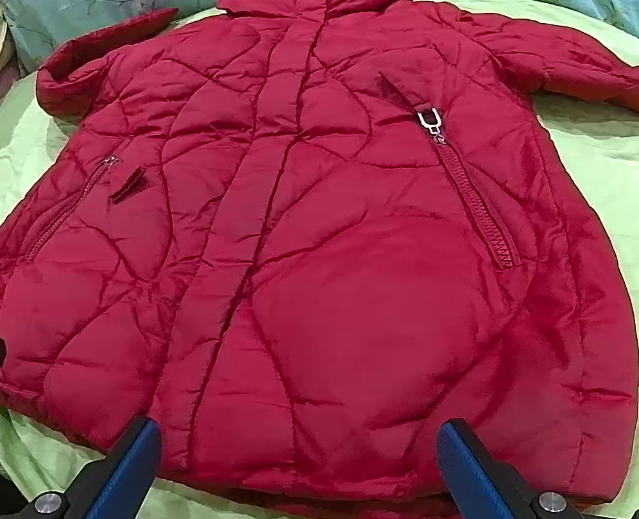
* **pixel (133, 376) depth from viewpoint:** 7.1 inches
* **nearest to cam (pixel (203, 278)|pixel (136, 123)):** pixel (203, 278)
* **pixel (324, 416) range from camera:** 5.6 inches
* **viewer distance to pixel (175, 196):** 10.3 inches
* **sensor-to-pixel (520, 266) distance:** 7.0 inches
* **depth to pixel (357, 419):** 5.4 inches
